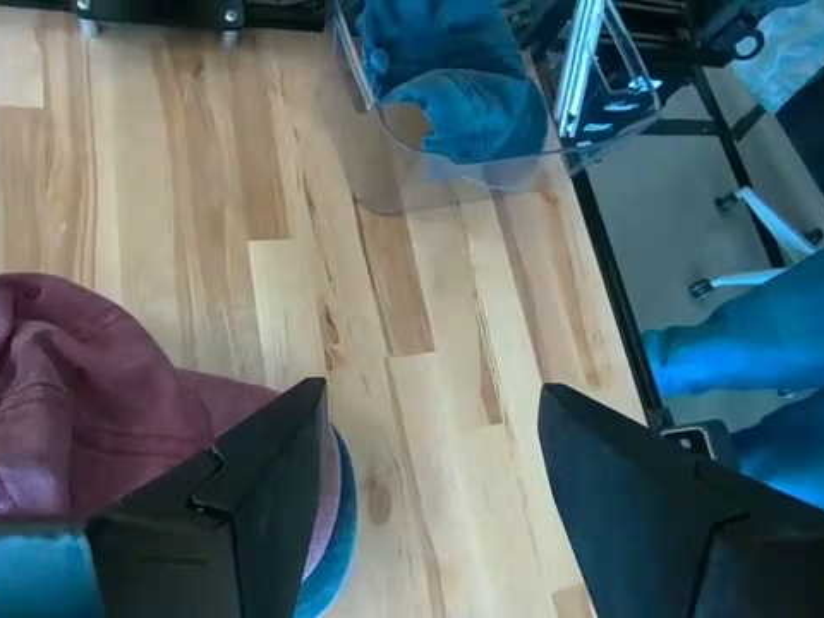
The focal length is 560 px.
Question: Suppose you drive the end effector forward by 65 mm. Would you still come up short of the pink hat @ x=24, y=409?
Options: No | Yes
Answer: Yes

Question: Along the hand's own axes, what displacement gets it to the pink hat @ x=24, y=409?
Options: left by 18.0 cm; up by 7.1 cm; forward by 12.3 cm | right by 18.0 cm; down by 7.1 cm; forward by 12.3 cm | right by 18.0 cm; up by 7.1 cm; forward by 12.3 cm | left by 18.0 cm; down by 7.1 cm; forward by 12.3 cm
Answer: left by 18.0 cm; down by 7.1 cm; forward by 12.3 cm

